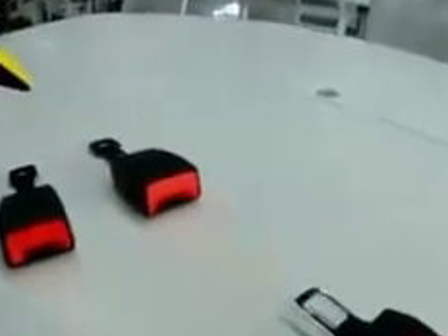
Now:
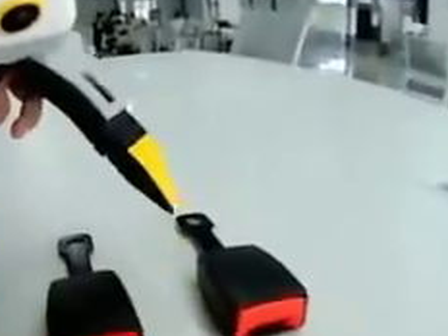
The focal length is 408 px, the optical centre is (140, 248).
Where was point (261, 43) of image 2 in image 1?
out of view
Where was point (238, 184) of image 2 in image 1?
[137, 113]
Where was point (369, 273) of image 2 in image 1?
[254, 158]
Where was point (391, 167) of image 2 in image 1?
[272, 83]
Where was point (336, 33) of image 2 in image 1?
out of view
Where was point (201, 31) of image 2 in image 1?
out of view
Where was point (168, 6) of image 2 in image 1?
out of view
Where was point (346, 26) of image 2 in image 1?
out of view
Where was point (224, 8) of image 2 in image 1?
out of view
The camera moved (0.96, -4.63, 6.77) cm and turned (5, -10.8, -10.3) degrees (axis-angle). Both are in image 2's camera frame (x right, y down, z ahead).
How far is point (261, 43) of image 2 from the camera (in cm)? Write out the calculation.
Same point in image 1: out of view, so can't triangulate
Depth by eye ≈ 146.1 cm
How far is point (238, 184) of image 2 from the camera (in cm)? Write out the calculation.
Same point in image 1: (137, 113)
Lens distortion: too large to triangulate
Depth by eye ≈ 41.9 cm
